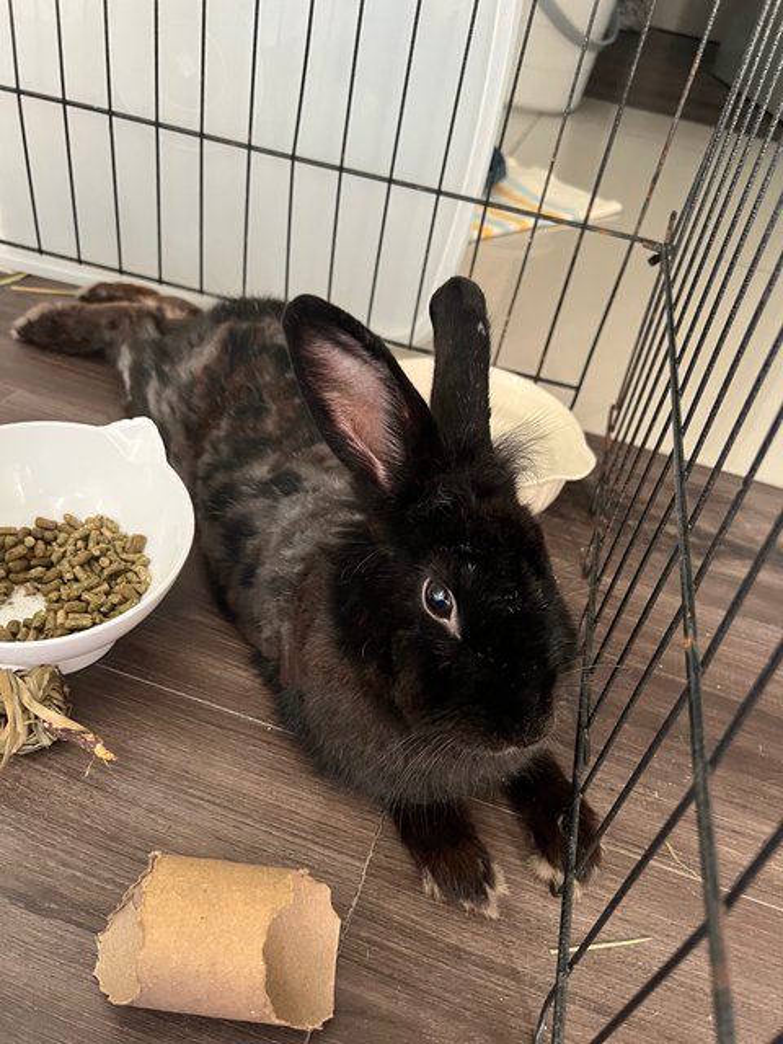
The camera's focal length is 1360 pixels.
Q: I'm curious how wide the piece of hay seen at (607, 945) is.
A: 0.4cm
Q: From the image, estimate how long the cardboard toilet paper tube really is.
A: 9.0cm
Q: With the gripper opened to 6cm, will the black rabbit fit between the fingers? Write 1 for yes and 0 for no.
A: 0
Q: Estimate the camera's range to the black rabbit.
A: 57.8cm
